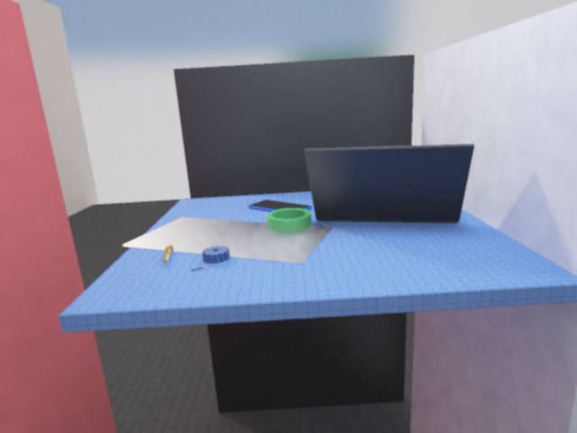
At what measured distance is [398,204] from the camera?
800 mm

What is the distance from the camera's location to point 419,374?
129.4 centimetres

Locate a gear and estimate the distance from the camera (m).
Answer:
[215, 254], 0.666 m

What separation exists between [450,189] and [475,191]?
124 millimetres

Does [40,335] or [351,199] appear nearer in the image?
[351,199]

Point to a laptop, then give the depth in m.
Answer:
(389, 182), 0.764 m

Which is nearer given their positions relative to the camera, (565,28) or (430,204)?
(565,28)

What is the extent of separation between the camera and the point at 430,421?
3.983 feet

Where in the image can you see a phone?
[275,205]

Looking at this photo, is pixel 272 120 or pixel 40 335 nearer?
pixel 40 335

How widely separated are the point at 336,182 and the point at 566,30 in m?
0.427

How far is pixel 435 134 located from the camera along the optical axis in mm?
1040

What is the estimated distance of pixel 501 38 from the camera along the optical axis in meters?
0.703

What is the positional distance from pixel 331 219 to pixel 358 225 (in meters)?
0.068

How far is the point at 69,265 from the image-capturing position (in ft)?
3.894

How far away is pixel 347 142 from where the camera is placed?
128.7cm

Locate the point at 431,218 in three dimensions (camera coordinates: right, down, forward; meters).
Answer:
(0.299, 0.005, 0.812)

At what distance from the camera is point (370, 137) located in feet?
4.212

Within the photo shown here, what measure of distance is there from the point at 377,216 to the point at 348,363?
903 mm

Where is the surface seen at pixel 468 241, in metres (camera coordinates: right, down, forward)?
(0.328, 0.045, 0.707)
